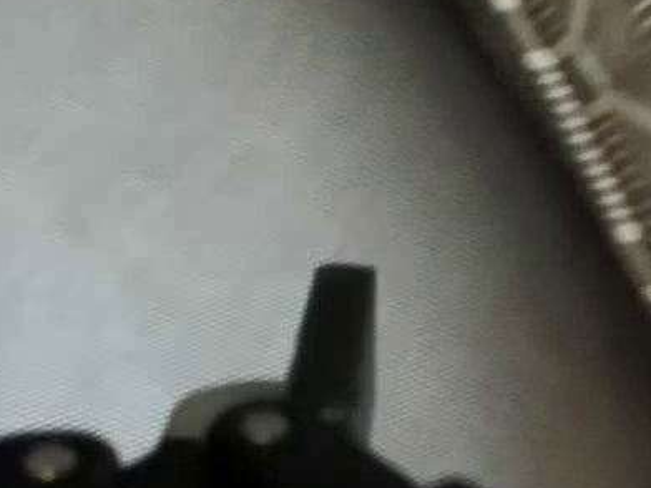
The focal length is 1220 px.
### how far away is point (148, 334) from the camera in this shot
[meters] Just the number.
0.328

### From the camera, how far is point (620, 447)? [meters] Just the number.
0.332

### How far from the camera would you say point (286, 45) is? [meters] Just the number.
0.349

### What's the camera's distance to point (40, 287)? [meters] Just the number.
0.328

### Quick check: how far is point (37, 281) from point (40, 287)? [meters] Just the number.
0.002

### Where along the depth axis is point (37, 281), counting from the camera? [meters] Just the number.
0.328

